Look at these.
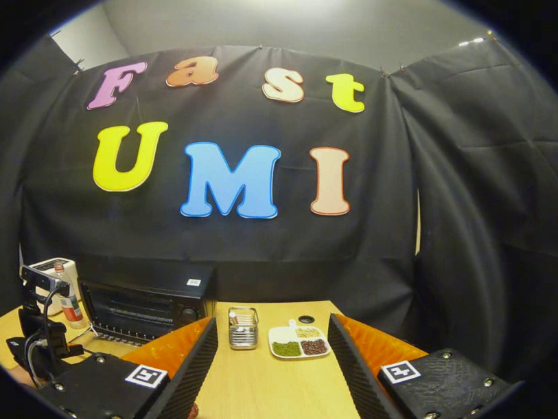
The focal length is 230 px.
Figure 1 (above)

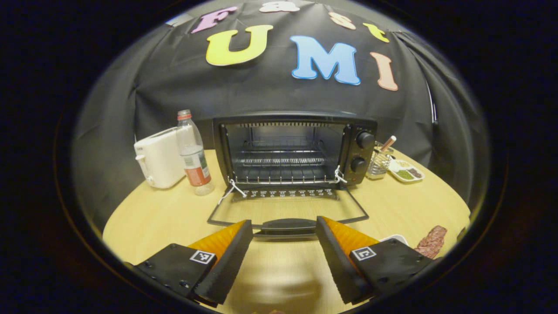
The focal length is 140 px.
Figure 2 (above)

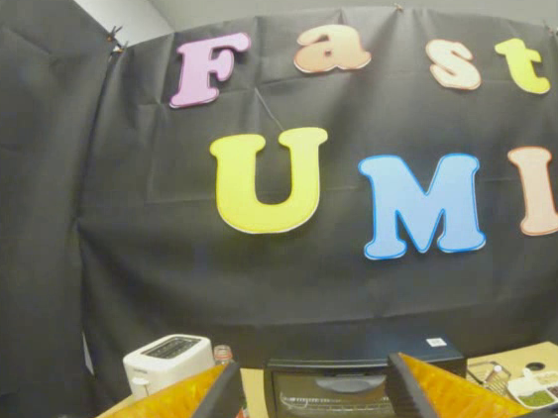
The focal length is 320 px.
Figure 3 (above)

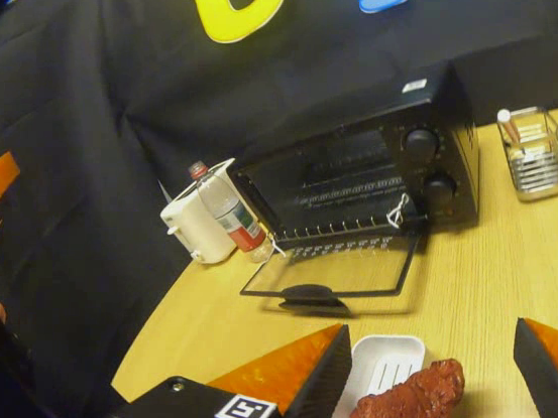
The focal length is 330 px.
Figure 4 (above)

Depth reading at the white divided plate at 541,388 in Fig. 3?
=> I'd say 16.1 inches.
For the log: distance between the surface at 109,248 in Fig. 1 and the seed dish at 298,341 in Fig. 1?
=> Approximately 29.9 inches.
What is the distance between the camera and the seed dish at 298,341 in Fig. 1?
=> The depth is 17.7 inches.
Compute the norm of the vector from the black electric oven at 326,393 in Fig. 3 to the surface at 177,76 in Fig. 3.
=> My estimate is 49.0 inches.
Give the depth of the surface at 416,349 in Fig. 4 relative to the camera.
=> 9.4 inches.
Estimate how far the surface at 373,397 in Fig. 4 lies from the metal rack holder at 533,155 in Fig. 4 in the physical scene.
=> approx 14.5 inches
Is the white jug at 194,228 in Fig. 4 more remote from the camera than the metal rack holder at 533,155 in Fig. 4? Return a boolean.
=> True
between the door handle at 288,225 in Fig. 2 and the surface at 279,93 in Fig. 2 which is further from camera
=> The surface at 279,93 in Fig. 2, it's more distant.
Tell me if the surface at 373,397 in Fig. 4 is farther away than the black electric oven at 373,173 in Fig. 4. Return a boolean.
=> False
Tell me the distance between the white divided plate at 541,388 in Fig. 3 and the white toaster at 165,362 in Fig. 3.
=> 33.6 inches
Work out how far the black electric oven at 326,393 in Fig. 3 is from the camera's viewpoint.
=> Estimated at 18.7 inches.
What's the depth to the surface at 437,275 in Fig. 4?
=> Close to 12.6 inches.
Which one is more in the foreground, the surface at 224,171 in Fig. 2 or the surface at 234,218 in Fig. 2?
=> It's the surface at 234,218 in Fig. 2.
